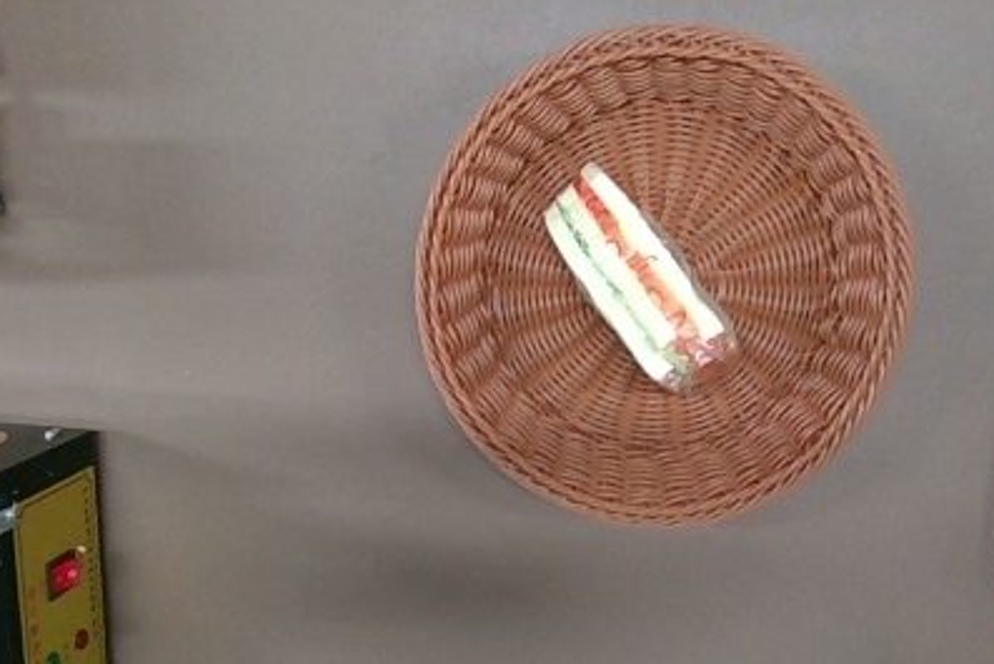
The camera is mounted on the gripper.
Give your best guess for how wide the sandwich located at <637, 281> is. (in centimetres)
5.2 cm
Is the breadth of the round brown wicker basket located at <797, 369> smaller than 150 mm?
no
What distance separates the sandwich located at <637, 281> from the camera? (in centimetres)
53.1 cm
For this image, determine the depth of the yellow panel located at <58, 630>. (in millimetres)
637 mm
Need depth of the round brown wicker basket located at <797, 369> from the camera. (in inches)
24.3 in
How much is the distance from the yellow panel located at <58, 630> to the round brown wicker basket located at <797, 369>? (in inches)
20.1 in
